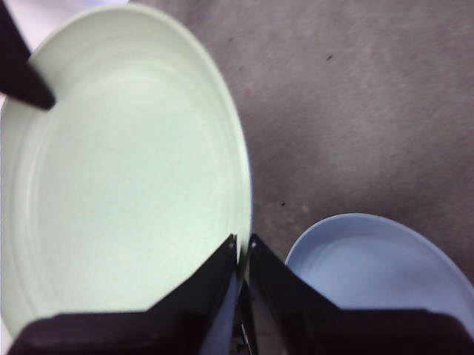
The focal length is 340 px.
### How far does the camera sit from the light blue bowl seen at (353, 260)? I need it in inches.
12.4 inches

